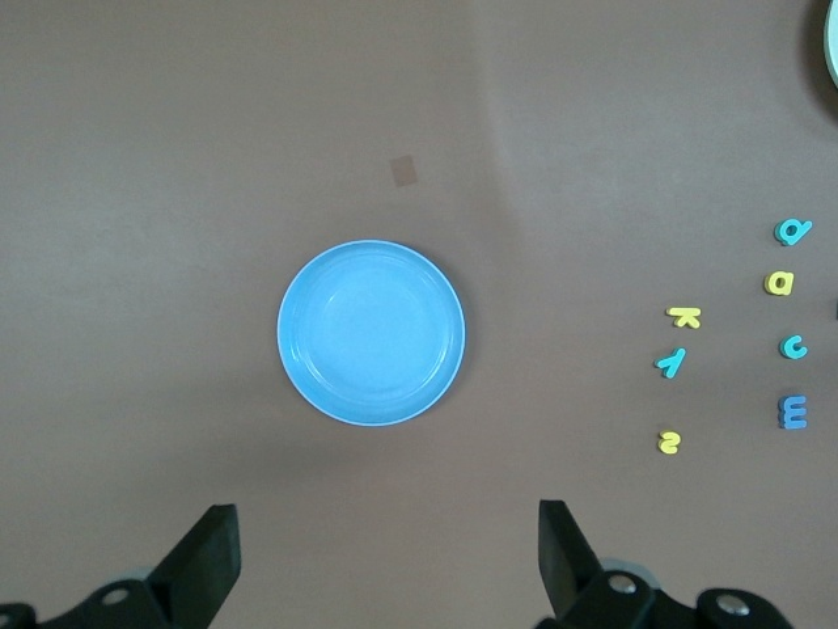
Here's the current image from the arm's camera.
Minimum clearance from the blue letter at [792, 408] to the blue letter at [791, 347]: 4.1 cm
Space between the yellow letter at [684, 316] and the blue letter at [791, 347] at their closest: 9.0 cm
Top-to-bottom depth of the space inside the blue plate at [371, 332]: 1.8 cm
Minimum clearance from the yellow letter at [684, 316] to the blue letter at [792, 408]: 12.4 cm
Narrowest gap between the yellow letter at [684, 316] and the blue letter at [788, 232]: 10.8 cm
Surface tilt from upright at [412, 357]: 87°
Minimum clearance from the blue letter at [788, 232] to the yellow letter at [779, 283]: 2.8 cm
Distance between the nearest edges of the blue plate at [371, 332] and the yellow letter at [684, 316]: 22.0 cm
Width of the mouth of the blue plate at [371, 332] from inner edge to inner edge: 18.6 cm
